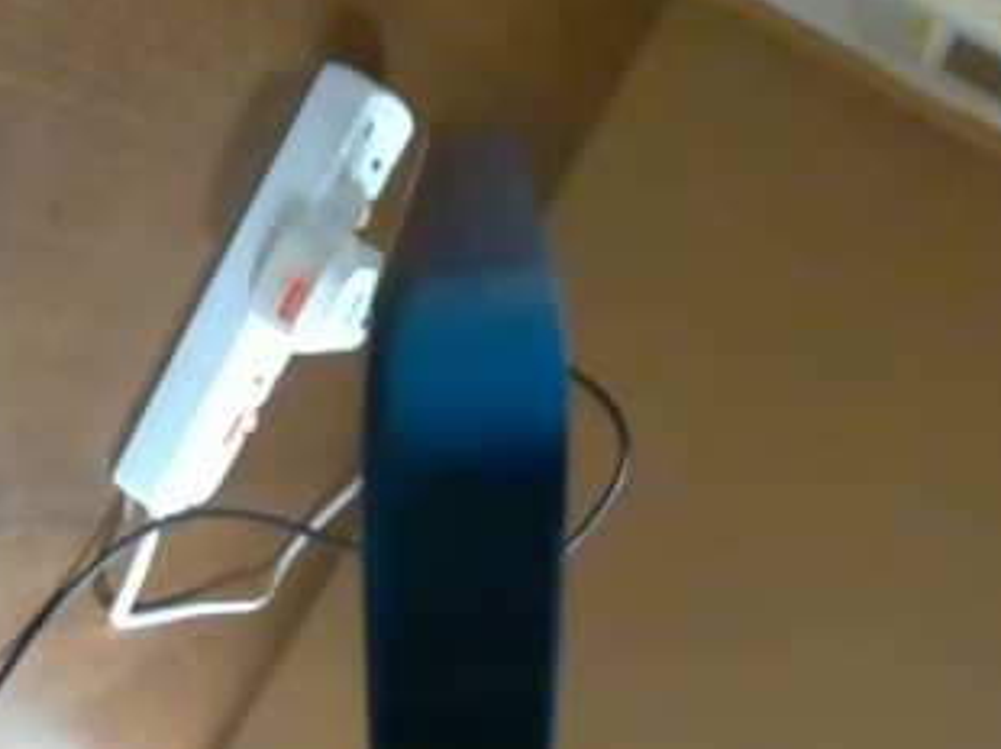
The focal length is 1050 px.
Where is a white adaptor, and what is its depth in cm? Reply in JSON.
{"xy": [282, 305], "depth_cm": 41.7}
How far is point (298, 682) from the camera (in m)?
0.932
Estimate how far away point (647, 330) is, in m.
0.787
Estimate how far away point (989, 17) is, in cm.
50.3
